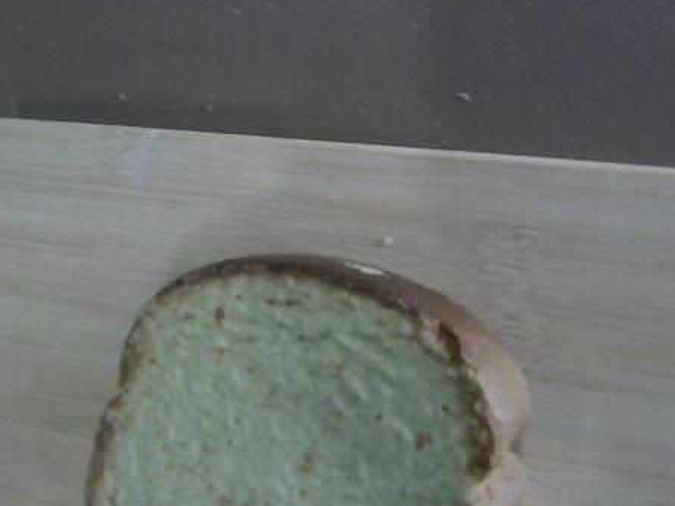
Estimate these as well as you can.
### Please determine whether the slice located at x=290, y=451 is closer to the camera than the spot at x=160, y=196. Write 1 for yes and 0 for no.
1

### Looking at this photo, what's the depth of the spot at x=265, y=404? No need to be exact.
0.16 metres

### in the picture how much farther away the spot at x=67, y=329 is than the spot at x=595, y=417
No need to be exact.
0.05 metres

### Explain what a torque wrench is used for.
It is used to tighten bolts or nuts to a specific torque.

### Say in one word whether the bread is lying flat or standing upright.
Flat

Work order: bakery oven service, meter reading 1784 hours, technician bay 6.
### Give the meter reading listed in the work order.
1784 hours

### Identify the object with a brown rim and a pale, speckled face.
It is a slice of bread.

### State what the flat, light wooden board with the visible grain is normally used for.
It is normally used as a surface for cutting or preparing food.

### Does the spot at x=41, y=411 fall at a range of less than 0.11 metres from the camera? Write 1 for yes and 0 for no.
0

